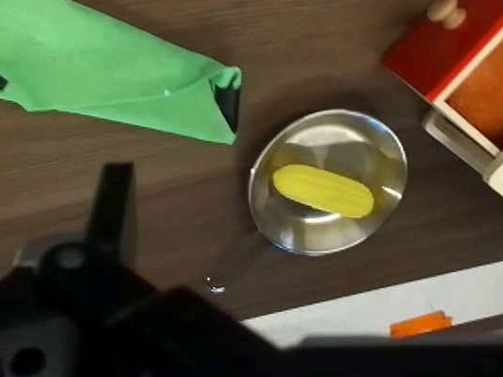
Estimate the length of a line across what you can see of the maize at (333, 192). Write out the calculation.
Physical span ≈ 9.9 cm
Edge pixels: (271, 176), (374, 204)
Apparent span = √((374 - 271)² + (204 - 176)²) = 107 px
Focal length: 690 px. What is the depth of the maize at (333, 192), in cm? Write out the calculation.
Distance from the camera = focal length × physical span / apparent span = 690 × 9.9 / 107 = 63.8 cm
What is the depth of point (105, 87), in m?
0.545
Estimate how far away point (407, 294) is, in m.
1.594
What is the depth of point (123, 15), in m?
0.539
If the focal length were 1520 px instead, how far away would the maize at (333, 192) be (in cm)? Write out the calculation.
Distance from the camera = focal length × physical span / apparent span = 1520 × 9.9 / 107 = 140.6 cm
